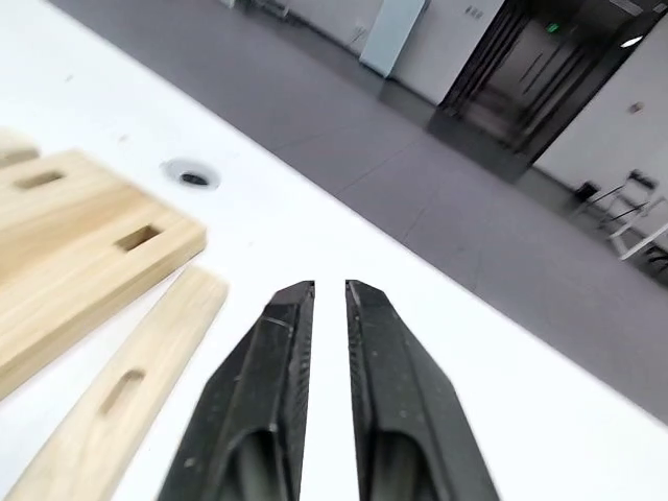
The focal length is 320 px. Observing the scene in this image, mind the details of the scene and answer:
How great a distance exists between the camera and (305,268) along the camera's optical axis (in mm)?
328

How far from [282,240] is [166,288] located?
0.132m

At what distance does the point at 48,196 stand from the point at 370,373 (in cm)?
29.0

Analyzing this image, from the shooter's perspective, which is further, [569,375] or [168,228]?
[569,375]

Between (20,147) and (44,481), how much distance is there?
0.883 feet

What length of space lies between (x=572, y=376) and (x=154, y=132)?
1.979ft

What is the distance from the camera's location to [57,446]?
0.505 feet

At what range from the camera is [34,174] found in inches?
9.60

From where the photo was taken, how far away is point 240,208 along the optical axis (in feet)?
1.158

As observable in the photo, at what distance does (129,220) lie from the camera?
9.91 inches

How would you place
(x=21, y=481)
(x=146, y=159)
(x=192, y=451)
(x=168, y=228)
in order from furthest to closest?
(x=146, y=159) > (x=168, y=228) > (x=21, y=481) > (x=192, y=451)

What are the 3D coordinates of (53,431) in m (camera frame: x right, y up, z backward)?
(-0.145, -0.085, -0.163)

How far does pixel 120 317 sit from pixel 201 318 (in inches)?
2.09

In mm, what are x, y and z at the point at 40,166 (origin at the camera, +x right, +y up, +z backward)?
(-233, 82, -251)

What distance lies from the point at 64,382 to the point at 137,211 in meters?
0.138

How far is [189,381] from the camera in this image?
0.209 m

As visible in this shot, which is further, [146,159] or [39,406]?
[146,159]

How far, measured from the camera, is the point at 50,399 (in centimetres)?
17.2

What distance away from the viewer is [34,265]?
0.648ft

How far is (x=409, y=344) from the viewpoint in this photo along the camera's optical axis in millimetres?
67

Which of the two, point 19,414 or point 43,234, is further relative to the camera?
point 43,234

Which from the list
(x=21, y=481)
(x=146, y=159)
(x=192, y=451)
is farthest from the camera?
(x=146, y=159)

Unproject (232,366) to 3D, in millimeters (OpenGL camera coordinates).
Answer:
(-20, -20, -64)
